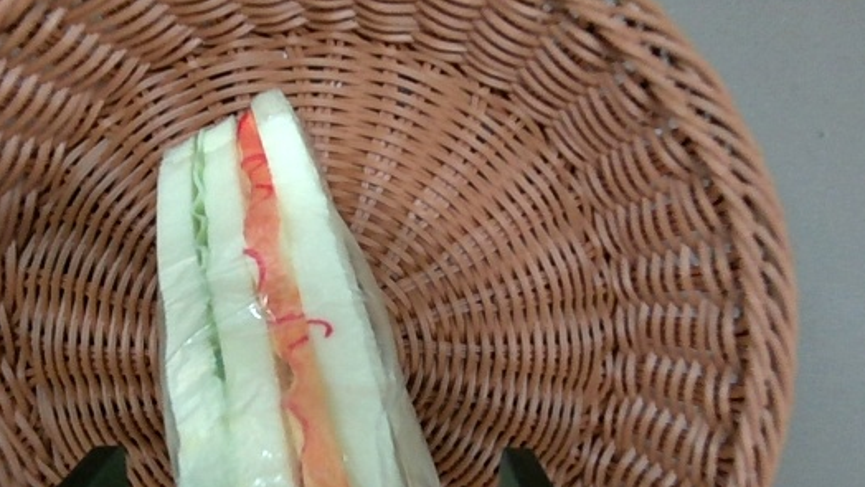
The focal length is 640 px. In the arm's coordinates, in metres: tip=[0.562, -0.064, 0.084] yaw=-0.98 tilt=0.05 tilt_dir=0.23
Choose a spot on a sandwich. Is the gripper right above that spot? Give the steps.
Sandwich: at (281, 347)
Spot straight below the gripper: (318, 459)
Error right in the picture ≈ -0.007 m
Error up in the picture ≈ 0.034 m
Picture right, in the arm's axes = (cos(yaw), sin(yaw)) = (cos(-0.98), sin(-0.98)) = (0.557, -0.830)
Picture up, in the arm's axes = (-sin(yaw), cos(yaw)) = (0.830, 0.557)
Move = error right · picture right + error up · picture up = -0.007 · (0.557, -0.830) + 0.034 · (0.830, 0.557) = (0.024, 0.025) m
Target = tip + move = (0.562, -0.064) + (0.024, 0.025) = (0.586, -0.039) m
Distance to move = √(0.024² + 0.025²) = 0.035 m
Lined up (within 0.02 m)? 0.035 ≥ 0.02, so no
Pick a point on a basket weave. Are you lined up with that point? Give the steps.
Basket weave: at (576, 180)
Spot straight below the gripper: (318, 459)
Error right in the picture ≈ 0.089 m
Error up in the picture ≈ 0.069 m
Picture right, in the arm's axes = (cos(yaw), sin(yaw)) = (cos(-0.98), sin(-0.98)) = (0.557, -0.830)
Picture up, in the arm's axes = (-sin(yaw), cos(yaw)) = (0.830, 0.557)
Move = error right · picture right + error up · picture up = 0.089 · (0.557, -0.830) + 0.069 · (0.830, 0.557) = (0.107, -0.035) m
Target = tip + move = (0.562, -0.064) + (0.107, -0.035) = (0.669, -0.099) m
Distance to move = √(0.107² + (-0.035)²) = 0.113 m
Lined up (within 0.02 m)? 0.113 ≥ 0.02, so no
